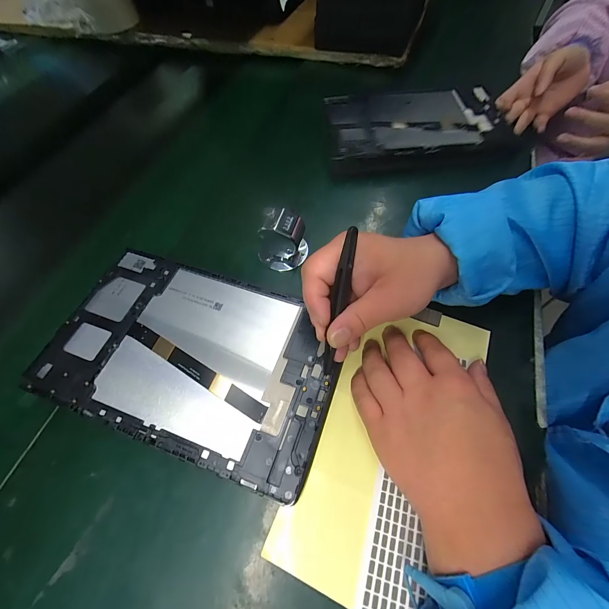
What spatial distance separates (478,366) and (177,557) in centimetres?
26.6

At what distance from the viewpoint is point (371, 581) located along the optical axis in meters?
0.20

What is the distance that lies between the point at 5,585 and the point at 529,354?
1.434 feet

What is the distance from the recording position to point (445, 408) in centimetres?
20.2

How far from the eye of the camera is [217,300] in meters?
0.27

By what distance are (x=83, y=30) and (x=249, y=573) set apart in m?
0.88

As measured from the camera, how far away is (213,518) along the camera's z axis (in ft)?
0.71

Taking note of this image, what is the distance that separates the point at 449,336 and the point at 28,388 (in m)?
0.36

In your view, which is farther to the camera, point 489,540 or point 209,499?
point 209,499

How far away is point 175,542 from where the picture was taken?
20.8 cm

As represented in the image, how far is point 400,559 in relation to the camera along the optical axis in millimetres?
200

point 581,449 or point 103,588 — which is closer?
point 103,588

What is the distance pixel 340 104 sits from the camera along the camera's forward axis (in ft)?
1.39

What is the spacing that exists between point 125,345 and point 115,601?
0.572 feet

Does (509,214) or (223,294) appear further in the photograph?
(223,294)

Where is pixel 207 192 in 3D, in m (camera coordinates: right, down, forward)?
(-0.152, -0.175, 0.462)

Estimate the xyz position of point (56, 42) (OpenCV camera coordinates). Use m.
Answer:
(-0.509, -0.538, 0.607)

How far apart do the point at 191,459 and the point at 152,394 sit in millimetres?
61

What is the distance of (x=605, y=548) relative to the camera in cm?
16.1

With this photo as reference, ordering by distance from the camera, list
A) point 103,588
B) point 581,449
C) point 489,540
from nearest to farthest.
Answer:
point 489,540
point 103,588
point 581,449

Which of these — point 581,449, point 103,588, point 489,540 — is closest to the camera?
point 489,540

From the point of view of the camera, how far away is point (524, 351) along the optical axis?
27.0 cm

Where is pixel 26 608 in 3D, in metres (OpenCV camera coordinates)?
(-0.182, 0.200, 0.194)
